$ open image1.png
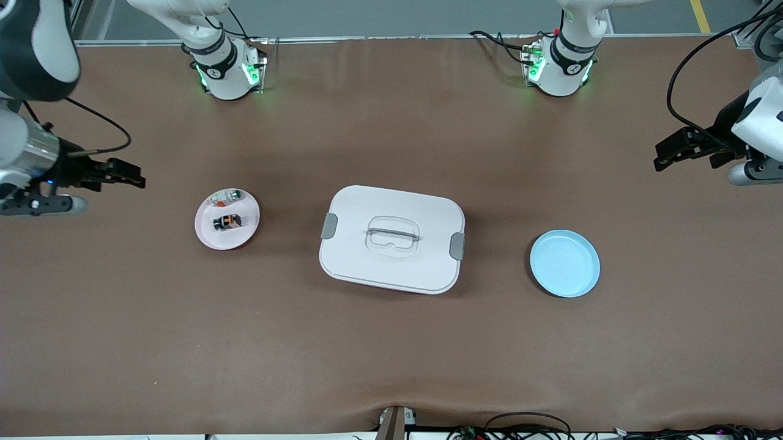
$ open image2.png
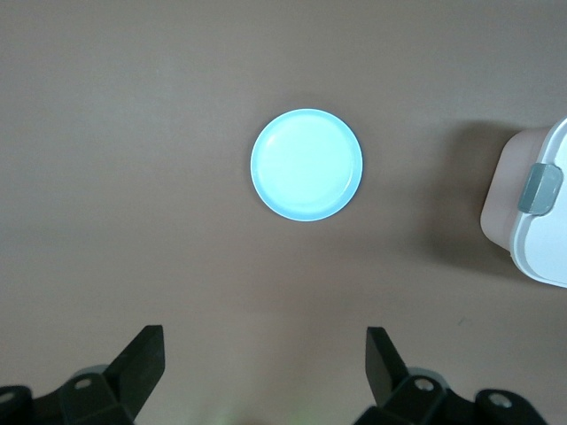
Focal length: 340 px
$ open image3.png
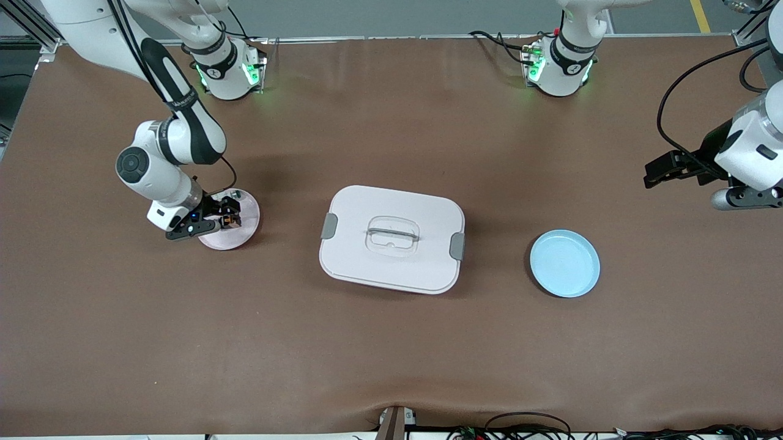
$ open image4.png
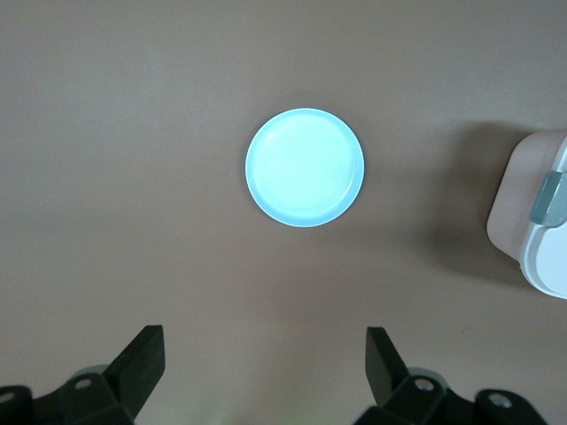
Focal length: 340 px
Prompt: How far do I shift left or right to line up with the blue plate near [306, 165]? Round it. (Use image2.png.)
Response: right: 4cm

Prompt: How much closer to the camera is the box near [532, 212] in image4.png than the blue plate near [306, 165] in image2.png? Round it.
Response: 16cm

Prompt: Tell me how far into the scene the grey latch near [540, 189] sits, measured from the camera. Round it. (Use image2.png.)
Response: 43cm

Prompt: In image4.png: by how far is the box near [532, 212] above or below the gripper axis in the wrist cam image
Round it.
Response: up: 4cm

